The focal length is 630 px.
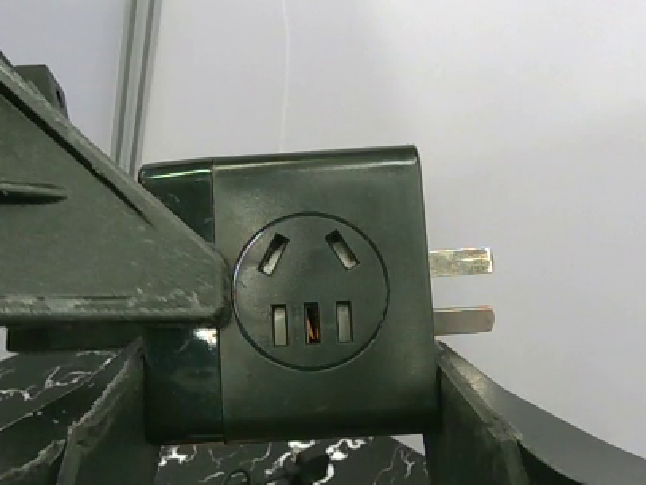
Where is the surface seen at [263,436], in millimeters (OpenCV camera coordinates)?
(-12, 38, 118)

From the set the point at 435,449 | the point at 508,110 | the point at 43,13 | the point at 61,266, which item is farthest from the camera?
the point at 43,13

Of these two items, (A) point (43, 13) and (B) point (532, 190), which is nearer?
(B) point (532, 190)

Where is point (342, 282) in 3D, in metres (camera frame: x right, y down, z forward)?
(0.004, 0.008, 0.122)

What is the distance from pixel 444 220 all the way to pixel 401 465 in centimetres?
58.8

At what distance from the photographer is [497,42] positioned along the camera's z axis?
0.591m

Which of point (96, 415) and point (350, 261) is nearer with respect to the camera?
point (96, 415)

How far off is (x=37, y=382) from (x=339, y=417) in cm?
67.9

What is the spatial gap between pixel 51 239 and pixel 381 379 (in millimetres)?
65

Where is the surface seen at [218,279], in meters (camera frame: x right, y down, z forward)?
(-0.020, 0.007, 0.116)

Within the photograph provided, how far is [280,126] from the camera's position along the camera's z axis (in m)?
0.726

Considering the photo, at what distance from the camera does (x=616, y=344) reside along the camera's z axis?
61.0 centimetres

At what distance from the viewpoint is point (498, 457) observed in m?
0.078

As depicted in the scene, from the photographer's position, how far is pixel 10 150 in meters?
0.112

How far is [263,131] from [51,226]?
64.3 cm

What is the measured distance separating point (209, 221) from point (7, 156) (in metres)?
0.039

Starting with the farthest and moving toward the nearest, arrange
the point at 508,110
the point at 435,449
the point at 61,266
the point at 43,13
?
the point at 43,13 > the point at 508,110 > the point at 61,266 > the point at 435,449

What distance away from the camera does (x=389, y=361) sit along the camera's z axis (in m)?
0.119

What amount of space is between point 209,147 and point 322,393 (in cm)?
69.8

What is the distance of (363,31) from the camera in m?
0.650

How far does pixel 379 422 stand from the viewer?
109mm

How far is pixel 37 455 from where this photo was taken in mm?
77

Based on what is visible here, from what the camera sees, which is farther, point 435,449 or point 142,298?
point 142,298
